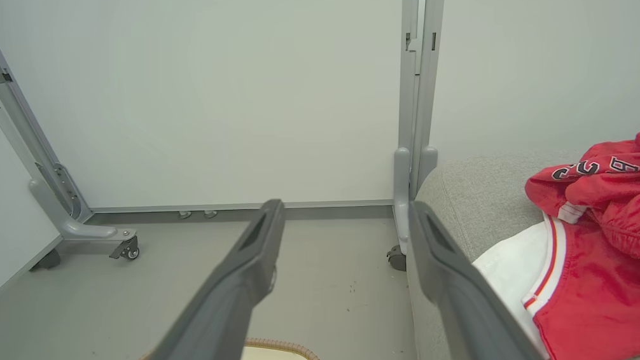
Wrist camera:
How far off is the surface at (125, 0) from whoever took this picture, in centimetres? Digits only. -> 72.2
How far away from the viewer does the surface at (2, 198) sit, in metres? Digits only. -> 0.764
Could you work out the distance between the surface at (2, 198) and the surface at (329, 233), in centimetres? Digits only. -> 83.4
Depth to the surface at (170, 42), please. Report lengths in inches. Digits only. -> 29.8
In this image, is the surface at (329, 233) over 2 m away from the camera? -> no
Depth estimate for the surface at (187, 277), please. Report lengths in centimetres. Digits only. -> 83.1
